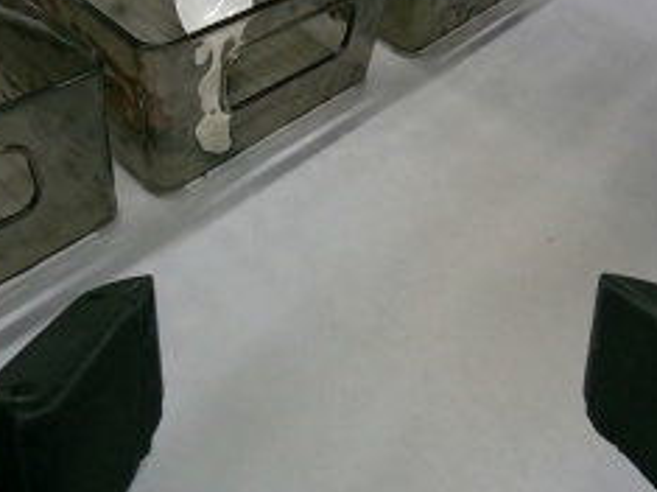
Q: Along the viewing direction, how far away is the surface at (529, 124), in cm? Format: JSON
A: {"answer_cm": 35.0}
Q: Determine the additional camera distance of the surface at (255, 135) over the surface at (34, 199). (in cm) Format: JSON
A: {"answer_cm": 8.0}
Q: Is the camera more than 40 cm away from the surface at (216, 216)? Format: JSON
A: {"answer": false}
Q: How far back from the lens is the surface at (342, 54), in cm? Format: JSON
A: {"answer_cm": 30.7}
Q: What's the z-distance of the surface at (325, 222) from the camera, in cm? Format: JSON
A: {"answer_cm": 27.8}
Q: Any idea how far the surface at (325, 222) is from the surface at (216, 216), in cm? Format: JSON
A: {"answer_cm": 4.9}
